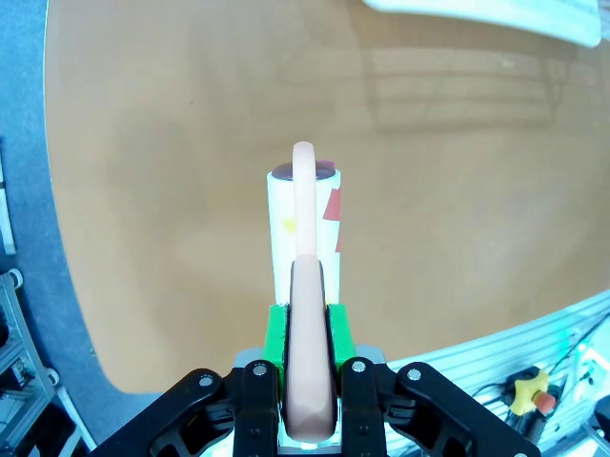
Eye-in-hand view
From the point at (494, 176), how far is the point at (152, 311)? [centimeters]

That's roughly 45.3 cm.

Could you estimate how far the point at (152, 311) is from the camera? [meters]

Looks like 0.375 m.

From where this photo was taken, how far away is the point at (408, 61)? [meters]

Its depth is about 0.352 m.

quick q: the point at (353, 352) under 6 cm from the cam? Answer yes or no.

no

